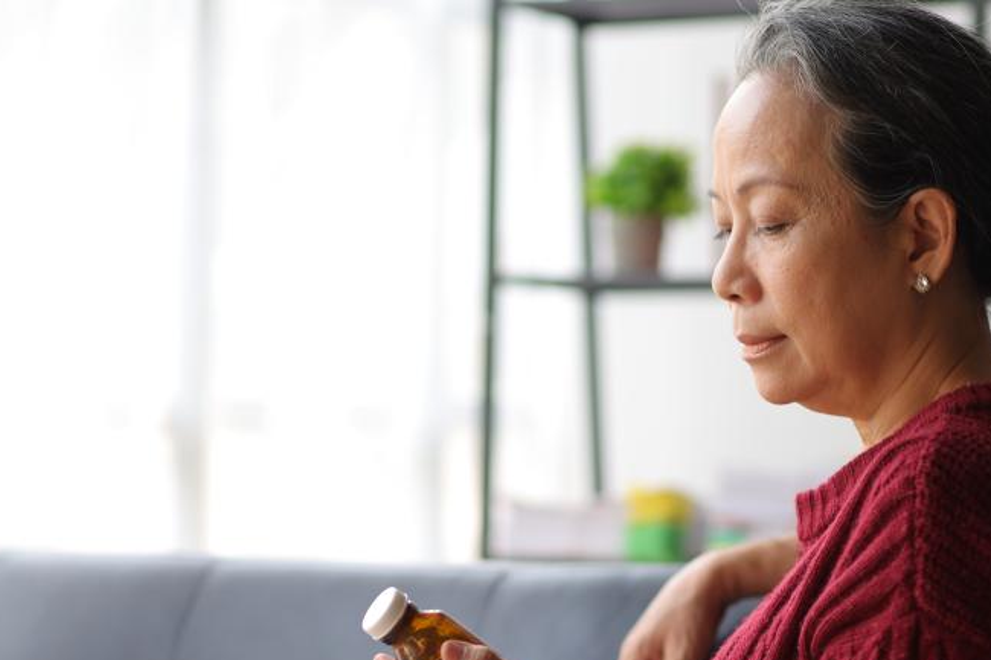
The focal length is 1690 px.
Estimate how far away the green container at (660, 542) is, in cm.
296.9
